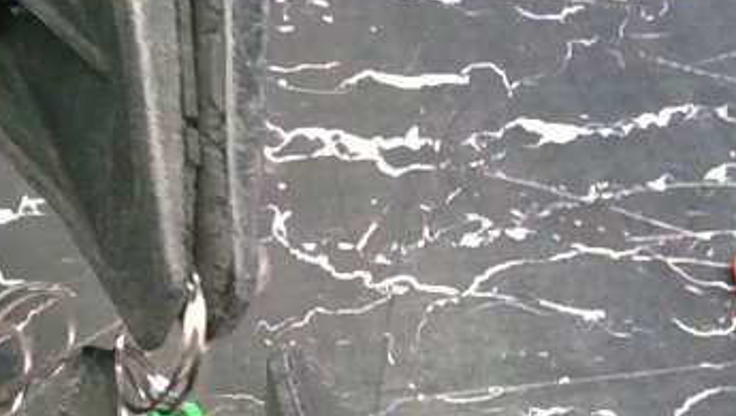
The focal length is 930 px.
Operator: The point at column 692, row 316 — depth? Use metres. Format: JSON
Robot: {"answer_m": 0.399}
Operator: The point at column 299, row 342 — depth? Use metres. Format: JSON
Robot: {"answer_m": 0.342}
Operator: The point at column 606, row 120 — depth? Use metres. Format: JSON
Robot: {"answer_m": 0.463}
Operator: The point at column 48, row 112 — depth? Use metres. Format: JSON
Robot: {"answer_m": 0.137}
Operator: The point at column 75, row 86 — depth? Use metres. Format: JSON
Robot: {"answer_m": 0.130}
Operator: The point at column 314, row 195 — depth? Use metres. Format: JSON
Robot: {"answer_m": 0.388}
